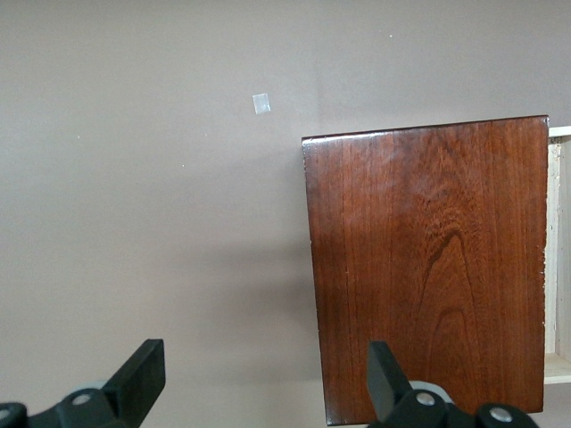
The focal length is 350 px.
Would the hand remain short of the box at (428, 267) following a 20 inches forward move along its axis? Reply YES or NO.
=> NO.
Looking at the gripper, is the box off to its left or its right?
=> Confirmed: right.
